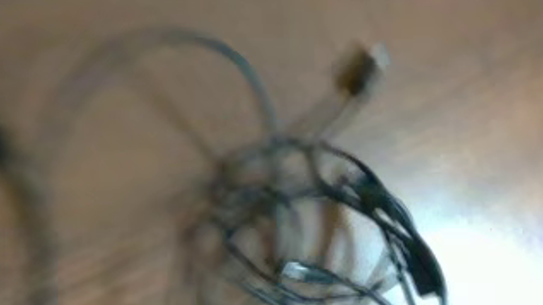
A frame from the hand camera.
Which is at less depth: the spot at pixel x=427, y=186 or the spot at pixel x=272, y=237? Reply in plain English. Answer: The spot at pixel x=272, y=237.
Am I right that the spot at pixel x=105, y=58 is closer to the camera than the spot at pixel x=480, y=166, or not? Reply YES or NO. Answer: YES
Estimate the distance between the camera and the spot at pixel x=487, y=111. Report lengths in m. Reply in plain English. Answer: 0.371 m from the camera.
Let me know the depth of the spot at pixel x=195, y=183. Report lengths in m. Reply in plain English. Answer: The depth is 0.287 m.
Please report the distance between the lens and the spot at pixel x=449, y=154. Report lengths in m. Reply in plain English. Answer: That's 0.355 m.
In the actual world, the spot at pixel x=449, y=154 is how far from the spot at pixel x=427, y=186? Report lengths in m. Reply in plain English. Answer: Roughly 0.028 m.
